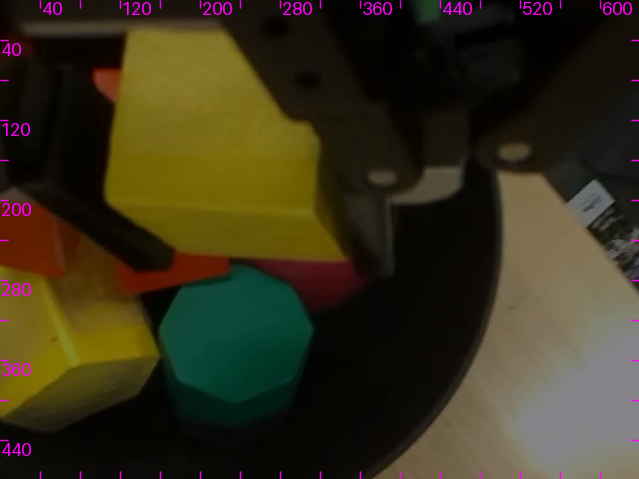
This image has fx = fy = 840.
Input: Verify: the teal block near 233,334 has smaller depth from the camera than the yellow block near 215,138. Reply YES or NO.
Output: NO
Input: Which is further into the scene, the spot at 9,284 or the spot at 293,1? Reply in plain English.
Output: Checking the spot at 9,284 against the spot at 293,1, the farther from the camera turns out to be the spot at 9,284.
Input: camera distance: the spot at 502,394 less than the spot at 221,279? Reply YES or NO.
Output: NO
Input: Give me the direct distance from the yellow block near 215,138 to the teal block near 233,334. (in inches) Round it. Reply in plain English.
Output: The yellow block near 215,138 and the teal block near 233,334 are 4 inches apart.
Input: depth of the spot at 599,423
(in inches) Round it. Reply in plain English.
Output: The spot at 599,423 lies at roughly 11 inches from the camera.
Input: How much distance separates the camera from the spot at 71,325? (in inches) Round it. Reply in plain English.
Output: The scene depth at the spot at 71,325 is 8 inches.
